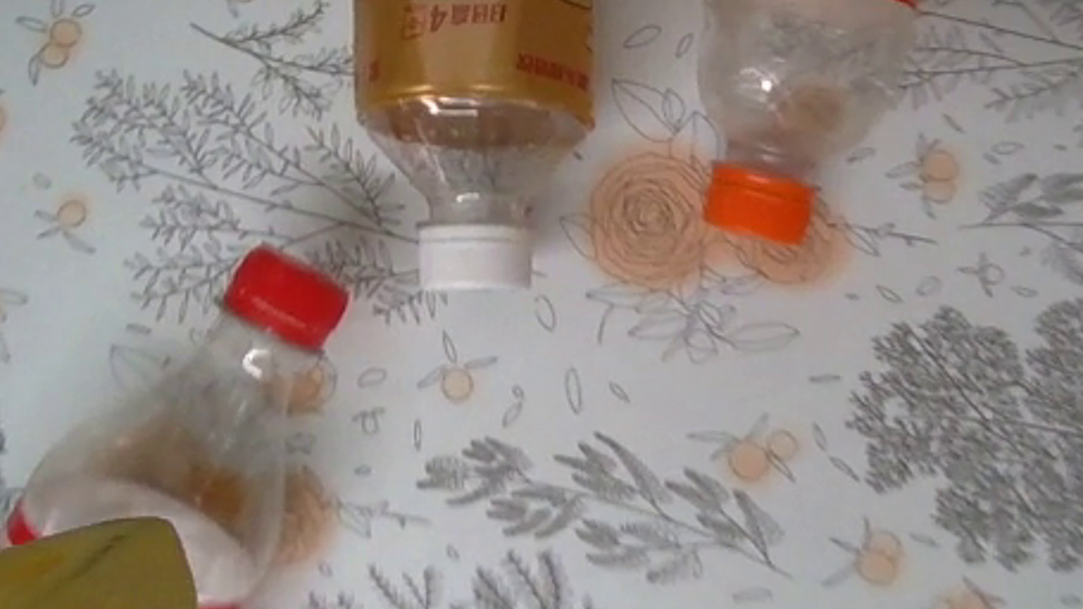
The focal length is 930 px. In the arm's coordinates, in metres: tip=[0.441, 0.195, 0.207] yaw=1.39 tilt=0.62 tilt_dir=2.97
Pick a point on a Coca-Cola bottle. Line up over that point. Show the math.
Coca-Cola bottle: at (184, 465)
Where the gripper would land: (648, 436)
Offset right in the picture ≈ -0.138 m
Offset up in the picture ≈ -0.006 m
Picture right, in the arm's axes = (cos(yaw), sin(yaw)) = (cos(1.39), sin(1.39)) = (0.180, 0.984)
Picture up, in the arm's axes = (-sin(yaw), cos(yaw)) = (-0.984, 0.180)
Move = offset right * picture right + offset up * picture up = -0.138 * (0.180, 0.984) + (-0.006) * (-0.984, 0.180) = (-0.019, -0.137) m
New position = tip + move = (0.441, 0.195) + (-0.019, -0.137) = (0.422, 0.058) m
Length of the move = sqrt((-0.019)^2 + (-0.137)^2) = 0.138 m
Lined up before the move (within 0.02 m)? 0.138 >= 0.02, so no
